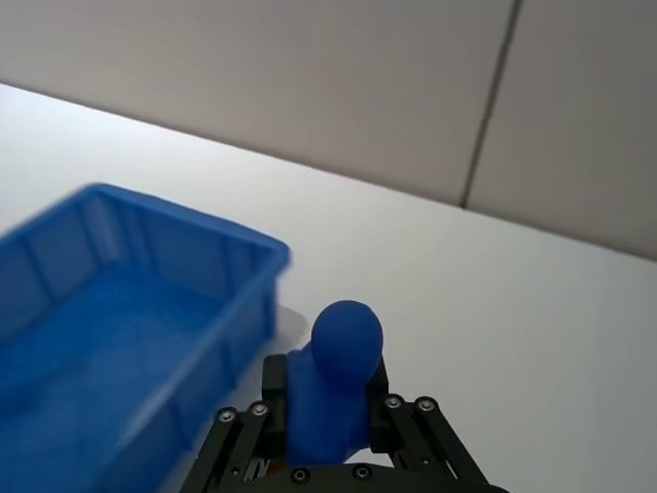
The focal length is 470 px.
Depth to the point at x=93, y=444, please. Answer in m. roughly 0.260 m
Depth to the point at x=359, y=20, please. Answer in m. roughly 0.430 m
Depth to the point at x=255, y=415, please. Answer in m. roughly 0.142 m
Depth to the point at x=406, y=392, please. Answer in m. roughly 0.304 m
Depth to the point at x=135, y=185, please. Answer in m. roughly 0.487 m
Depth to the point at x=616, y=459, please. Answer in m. roughly 0.274 m
